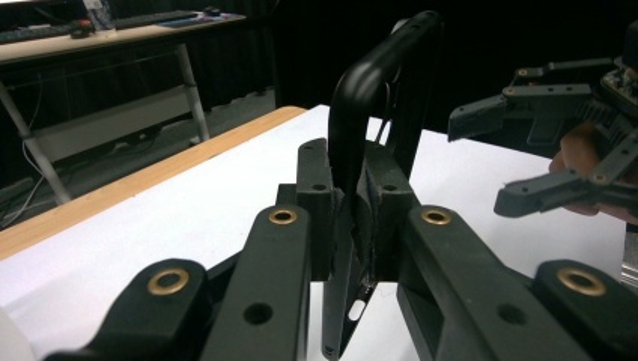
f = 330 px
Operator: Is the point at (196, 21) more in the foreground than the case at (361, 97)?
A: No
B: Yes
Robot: A
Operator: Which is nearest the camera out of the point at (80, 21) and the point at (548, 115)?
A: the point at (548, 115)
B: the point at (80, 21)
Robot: A
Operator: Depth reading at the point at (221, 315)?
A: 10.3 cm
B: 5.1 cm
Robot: B
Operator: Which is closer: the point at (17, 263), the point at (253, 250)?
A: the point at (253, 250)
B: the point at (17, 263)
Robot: A
